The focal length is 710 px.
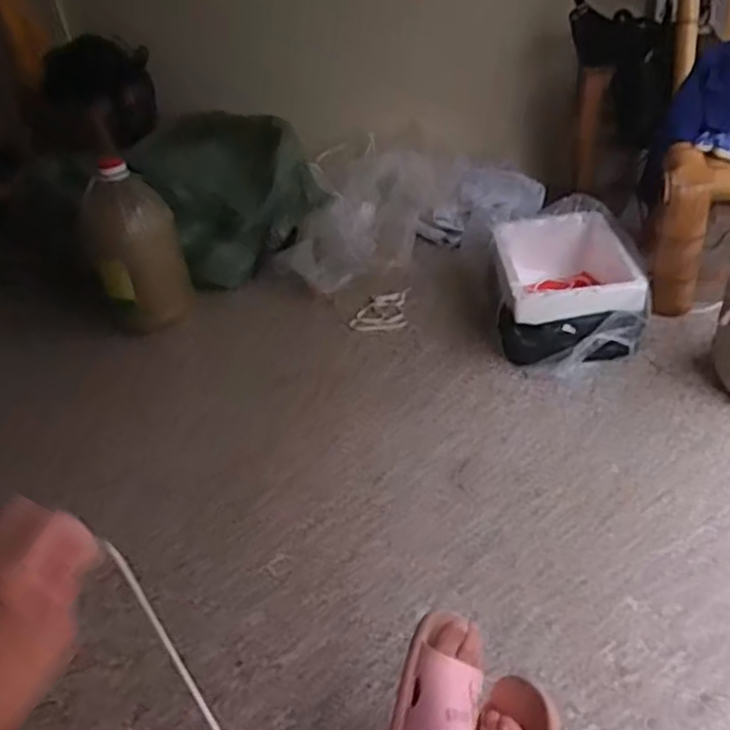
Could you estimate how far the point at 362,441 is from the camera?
4.157ft

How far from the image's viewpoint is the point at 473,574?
103.4 cm

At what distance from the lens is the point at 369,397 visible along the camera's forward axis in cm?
135.2

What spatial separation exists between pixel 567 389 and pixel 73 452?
0.91 meters

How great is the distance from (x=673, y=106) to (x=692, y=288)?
1.224 ft

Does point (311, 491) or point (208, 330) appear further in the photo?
point (208, 330)

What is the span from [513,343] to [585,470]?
29.5cm

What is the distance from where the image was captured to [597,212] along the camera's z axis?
1523mm

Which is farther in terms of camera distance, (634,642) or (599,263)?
(599,263)

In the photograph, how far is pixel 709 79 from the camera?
1.42 metres

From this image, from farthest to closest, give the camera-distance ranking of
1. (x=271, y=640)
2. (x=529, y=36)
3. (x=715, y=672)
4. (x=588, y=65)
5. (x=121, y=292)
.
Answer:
(x=529, y=36)
(x=588, y=65)
(x=121, y=292)
(x=271, y=640)
(x=715, y=672)

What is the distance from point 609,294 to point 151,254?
3.033 feet

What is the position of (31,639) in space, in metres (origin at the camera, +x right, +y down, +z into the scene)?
(-0.164, 0.135, 0.346)

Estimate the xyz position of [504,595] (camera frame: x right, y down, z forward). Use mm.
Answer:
(198, 327, 1001)

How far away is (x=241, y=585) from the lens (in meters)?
1.05

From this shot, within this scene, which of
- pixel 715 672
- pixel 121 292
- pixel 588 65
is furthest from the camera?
pixel 588 65

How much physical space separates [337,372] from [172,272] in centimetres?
43.4

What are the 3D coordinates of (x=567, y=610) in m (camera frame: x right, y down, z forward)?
(0.278, 0.337, 0.969)

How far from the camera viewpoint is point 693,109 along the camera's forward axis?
55.74 inches

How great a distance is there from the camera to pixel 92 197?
1370 mm

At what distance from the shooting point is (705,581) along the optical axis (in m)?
0.98

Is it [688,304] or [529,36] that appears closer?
[688,304]

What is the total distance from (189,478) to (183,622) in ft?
0.93
